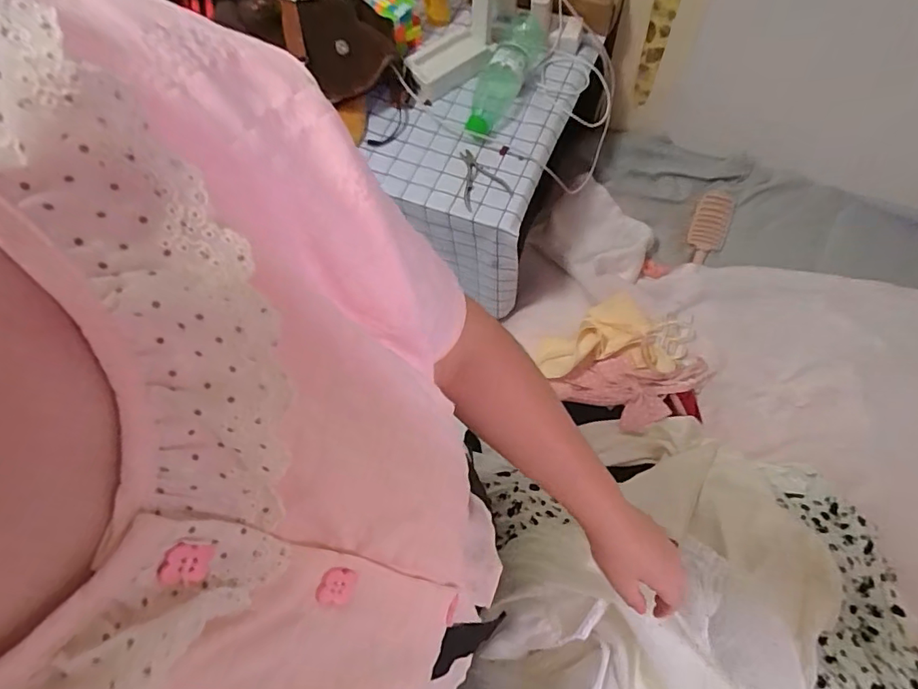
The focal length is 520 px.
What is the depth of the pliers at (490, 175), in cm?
78.6
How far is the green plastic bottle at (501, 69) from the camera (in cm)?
81.2
